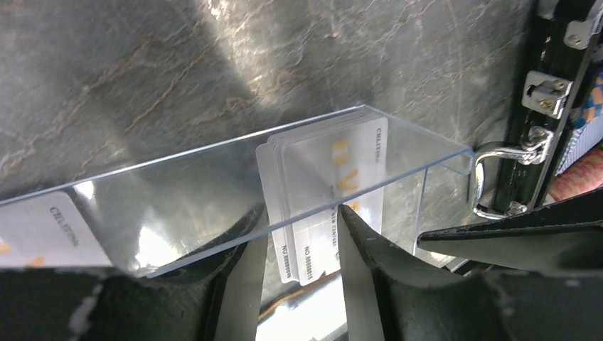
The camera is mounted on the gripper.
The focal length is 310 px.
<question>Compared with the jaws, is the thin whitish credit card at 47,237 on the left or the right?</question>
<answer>Left</answer>
